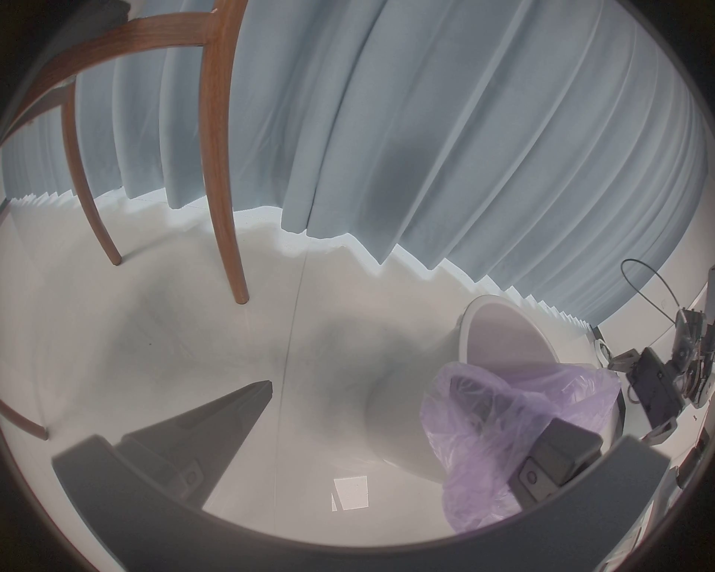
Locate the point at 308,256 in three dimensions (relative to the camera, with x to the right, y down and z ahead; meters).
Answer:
(-0.125, -0.079, 0.475)

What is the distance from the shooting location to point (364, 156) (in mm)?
356

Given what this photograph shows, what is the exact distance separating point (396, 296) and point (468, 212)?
0.950ft

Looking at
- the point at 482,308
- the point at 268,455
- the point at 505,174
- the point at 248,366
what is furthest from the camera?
the point at 505,174

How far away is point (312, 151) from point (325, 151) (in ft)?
0.088

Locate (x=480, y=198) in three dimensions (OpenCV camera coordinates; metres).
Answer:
(0.300, -0.219, 0.400)

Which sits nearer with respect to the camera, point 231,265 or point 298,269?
point 231,265

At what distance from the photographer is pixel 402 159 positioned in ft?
1.175

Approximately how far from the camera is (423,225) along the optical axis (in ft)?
1.731

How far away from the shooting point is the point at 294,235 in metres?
0.499

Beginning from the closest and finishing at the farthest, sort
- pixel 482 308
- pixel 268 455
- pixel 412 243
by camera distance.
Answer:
pixel 482 308
pixel 268 455
pixel 412 243

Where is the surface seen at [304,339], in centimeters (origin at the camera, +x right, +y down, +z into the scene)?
(-9.9, 9.6, 34.4)

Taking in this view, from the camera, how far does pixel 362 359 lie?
0.362 m

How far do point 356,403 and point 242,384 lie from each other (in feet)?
0.631

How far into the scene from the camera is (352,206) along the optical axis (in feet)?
1.510

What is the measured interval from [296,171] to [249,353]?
35.1cm

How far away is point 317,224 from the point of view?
0.449 meters

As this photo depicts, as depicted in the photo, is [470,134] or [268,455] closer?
[268,455]

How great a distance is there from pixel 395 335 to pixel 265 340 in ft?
0.887

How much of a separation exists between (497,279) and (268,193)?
854 mm

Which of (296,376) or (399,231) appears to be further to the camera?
(399,231)

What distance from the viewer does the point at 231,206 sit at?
0.632 ft

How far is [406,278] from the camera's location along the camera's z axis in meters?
0.559
